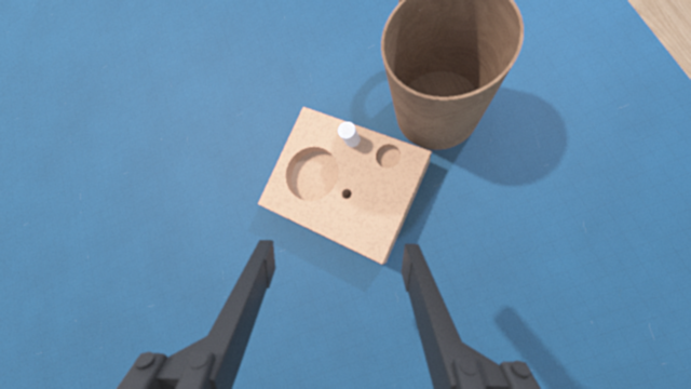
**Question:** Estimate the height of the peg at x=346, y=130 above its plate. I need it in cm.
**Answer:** 2.3

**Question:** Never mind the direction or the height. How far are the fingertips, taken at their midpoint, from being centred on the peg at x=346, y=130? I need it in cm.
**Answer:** 9.9

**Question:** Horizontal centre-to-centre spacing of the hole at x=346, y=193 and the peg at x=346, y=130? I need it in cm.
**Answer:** 4.9

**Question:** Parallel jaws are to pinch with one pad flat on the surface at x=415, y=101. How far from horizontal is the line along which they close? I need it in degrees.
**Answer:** 1

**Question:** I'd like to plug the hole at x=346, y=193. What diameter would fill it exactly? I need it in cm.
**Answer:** 0.9

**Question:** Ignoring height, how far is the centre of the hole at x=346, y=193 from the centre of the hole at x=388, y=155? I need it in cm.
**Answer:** 4.8

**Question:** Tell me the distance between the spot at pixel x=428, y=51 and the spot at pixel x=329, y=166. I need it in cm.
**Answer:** 13.1

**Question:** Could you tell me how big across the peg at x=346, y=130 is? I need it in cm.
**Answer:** 1.4

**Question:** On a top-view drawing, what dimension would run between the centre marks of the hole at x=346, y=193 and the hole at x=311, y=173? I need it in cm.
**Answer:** 3.8

